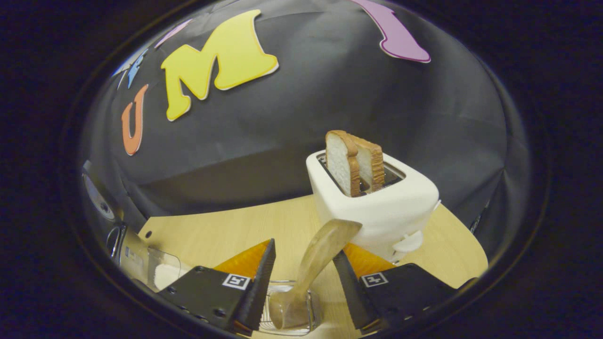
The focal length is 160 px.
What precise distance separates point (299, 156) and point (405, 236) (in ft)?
0.895

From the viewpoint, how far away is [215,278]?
2.45 inches

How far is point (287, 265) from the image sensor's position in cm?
24.9

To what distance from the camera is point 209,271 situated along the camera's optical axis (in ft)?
0.221

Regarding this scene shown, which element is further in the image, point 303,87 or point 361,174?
point 303,87

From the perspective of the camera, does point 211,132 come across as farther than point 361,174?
Yes

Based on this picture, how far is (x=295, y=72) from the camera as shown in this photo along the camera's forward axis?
0.718 ft

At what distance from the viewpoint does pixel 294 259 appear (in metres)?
0.261

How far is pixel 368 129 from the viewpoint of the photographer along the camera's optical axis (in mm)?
295

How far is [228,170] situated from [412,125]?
0.483 metres

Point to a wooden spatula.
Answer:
(288, 308)

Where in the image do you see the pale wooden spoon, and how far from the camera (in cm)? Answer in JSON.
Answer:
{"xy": [316, 263], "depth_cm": 10.8}

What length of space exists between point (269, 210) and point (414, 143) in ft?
1.468

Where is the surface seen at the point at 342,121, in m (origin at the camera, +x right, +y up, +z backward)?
(0.088, 0.143, -0.282)

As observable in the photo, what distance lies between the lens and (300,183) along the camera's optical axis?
1.312 feet

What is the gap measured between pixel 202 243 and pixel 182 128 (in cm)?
35.4

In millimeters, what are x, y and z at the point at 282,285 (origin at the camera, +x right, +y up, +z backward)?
(-27, -197, -208)

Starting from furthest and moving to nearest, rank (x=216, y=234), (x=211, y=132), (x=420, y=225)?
(x=216, y=234), (x=211, y=132), (x=420, y=225)

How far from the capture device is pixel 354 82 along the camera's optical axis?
0.731 ft
